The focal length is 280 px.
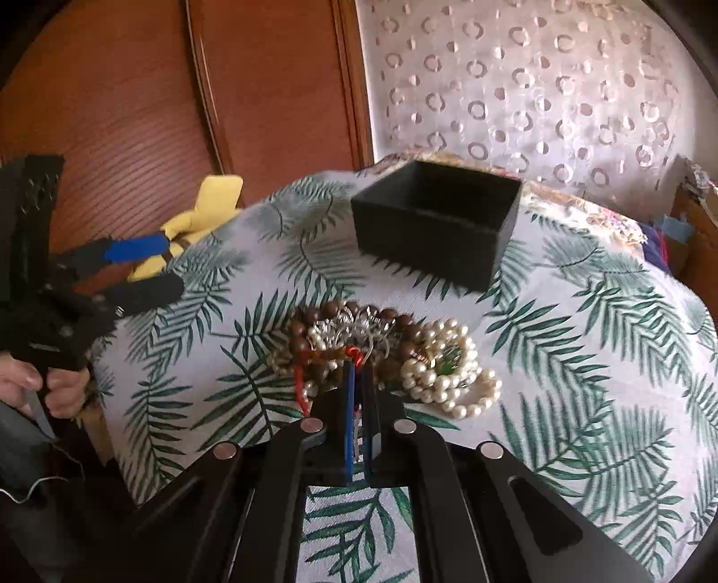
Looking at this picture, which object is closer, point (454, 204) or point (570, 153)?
point (454, 204)

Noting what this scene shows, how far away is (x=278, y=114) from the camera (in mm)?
869

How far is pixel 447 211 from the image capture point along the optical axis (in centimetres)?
29.7

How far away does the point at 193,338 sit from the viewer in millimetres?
211

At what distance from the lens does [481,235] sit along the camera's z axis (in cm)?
17.5

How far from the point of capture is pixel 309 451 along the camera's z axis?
0.071 m

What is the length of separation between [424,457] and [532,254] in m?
0.244

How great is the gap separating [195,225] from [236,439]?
0.578 m

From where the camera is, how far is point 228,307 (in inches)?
9.20

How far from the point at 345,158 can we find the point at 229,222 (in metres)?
1.056

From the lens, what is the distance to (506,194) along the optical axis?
0.247 m

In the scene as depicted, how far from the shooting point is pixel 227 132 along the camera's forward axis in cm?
73.6

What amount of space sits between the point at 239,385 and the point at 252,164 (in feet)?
3.048

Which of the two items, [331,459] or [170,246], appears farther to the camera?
[170,246]

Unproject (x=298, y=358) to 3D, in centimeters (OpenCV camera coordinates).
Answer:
(-3.9, 4.3, 17.0)

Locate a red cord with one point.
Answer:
(355, 357)

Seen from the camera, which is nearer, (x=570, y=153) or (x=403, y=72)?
(x=570, y=153)

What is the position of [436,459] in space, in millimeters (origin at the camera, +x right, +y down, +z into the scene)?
(21, 45, 63)
